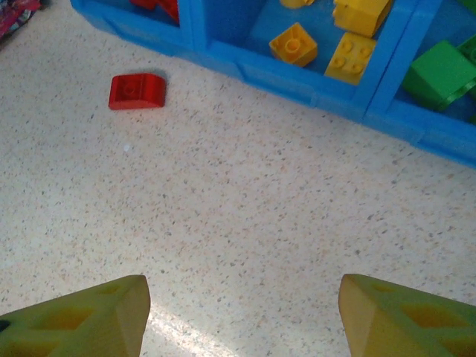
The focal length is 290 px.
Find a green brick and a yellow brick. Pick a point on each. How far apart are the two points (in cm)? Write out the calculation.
Green brick: pixel (440, 76), depth ≈ 21.9 cm
Yellow brick: pixel (294, 47), depth ≈ 26.9 cm
Gap across the image ≈ 11.1 cm
Depth gap = 26.9 − 21.9 = 5.0 cm
Straight-line distance = √(gap across the image² + depth gap²) = √(11.1² + 5.0²) = 12.2 cm
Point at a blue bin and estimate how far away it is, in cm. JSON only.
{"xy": [445, 133], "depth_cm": 19.3}
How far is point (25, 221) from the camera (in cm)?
33.3
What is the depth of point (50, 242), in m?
0.320
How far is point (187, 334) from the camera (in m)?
0.268
